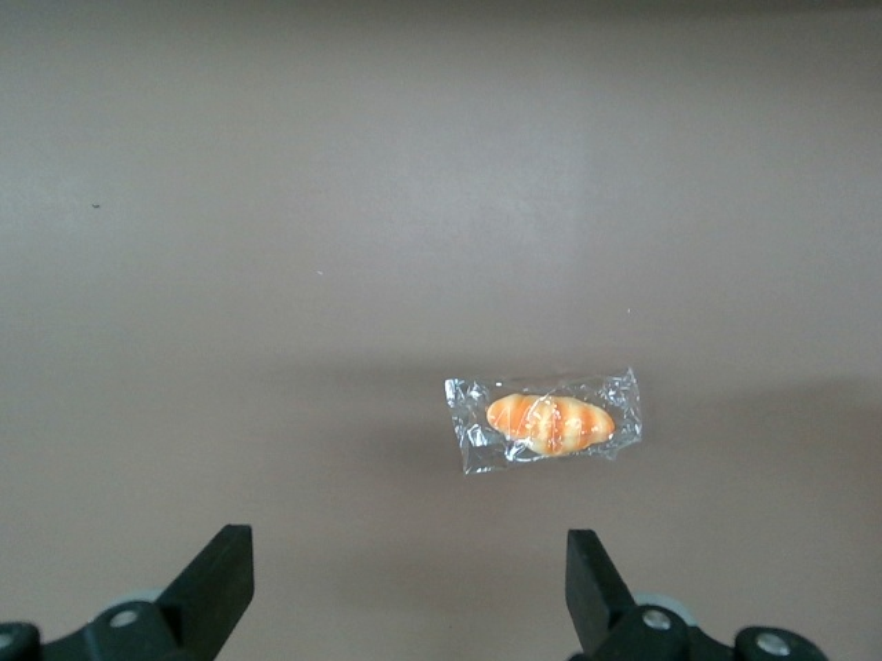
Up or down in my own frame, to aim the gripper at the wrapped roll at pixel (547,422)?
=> down
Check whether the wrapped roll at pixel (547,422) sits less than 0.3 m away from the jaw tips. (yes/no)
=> no
